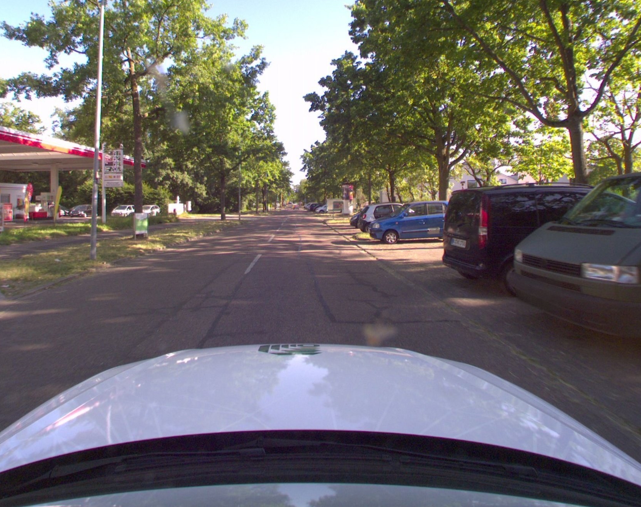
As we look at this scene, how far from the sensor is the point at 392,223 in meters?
14.4

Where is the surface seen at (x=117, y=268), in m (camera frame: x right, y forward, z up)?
(-5.69, 10.07, -0.41)

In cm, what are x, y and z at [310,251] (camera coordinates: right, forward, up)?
(-40, 1227, 9)

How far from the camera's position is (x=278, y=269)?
28.6 feet

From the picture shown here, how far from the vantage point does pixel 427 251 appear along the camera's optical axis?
39.0 feet

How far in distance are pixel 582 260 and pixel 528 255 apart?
0.79 m

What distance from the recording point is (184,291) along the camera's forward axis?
689 centimetres

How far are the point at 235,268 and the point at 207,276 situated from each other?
960mm

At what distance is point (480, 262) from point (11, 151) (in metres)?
27.0

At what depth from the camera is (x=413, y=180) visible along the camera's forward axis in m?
48.3

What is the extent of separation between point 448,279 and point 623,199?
3543mm

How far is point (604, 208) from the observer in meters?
4.84

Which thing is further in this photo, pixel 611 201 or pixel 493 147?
pixel 493 147

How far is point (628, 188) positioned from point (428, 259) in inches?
231

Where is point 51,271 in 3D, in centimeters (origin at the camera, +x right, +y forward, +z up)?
(-680, 896, -46)

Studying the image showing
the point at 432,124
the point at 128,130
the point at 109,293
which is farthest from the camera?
the point at 432,124

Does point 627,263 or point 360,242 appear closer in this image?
point 627,263

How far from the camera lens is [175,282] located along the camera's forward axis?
25.0 ft

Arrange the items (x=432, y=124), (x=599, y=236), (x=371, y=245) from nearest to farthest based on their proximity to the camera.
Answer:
1. (x=599, y=236)
2. (x=371, y=245)
3. (x=432, y=124)

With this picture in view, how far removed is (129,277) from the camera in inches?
336

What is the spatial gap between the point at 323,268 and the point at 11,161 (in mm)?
29436

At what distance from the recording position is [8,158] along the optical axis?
25227mm

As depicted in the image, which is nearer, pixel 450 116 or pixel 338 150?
pixel 450 116
